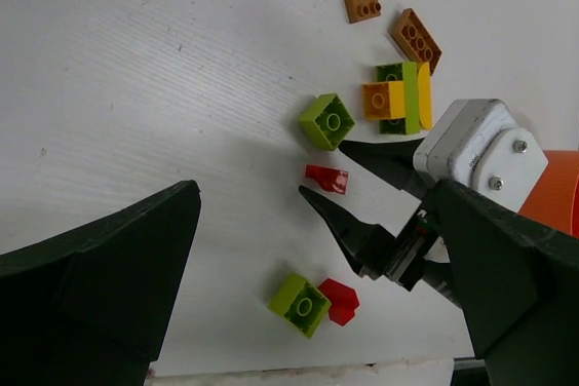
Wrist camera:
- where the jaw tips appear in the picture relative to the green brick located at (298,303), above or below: above
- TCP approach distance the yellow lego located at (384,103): 16.0 cm
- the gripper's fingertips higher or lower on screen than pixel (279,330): higher
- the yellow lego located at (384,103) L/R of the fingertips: right
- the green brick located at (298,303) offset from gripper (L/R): left by 1.8 cm
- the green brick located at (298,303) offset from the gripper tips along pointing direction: 1.3 cm
